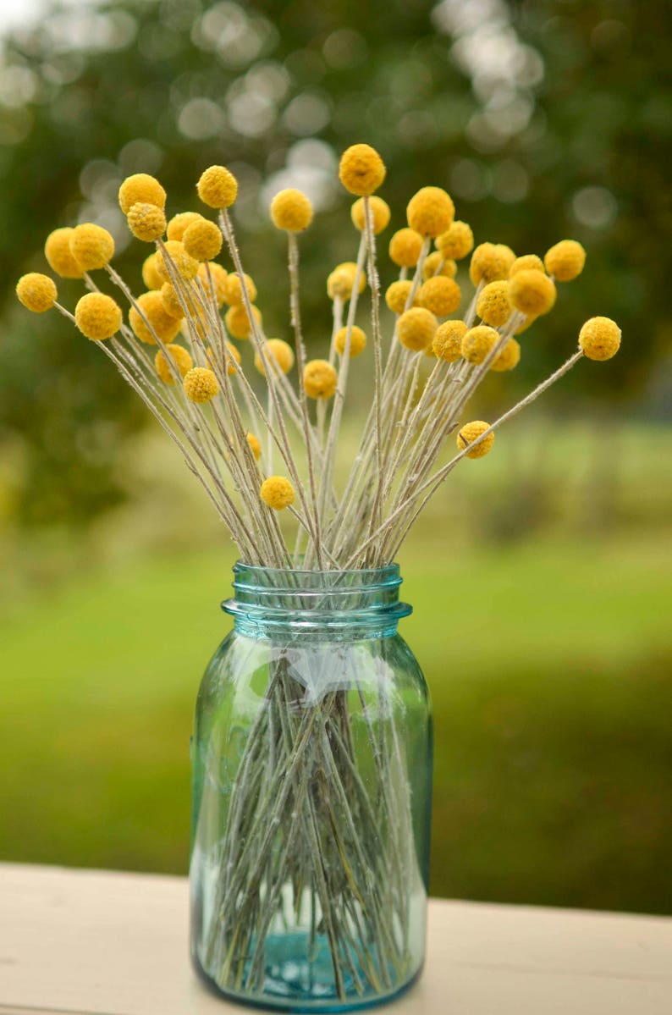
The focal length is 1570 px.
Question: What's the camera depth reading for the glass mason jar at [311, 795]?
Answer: 62.1 centimetres, roughly.

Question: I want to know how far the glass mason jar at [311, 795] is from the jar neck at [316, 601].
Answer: Just about 7.7 centimetres.

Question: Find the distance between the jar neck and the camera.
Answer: 61.9 centimetres.

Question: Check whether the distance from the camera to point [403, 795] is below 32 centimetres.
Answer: No.

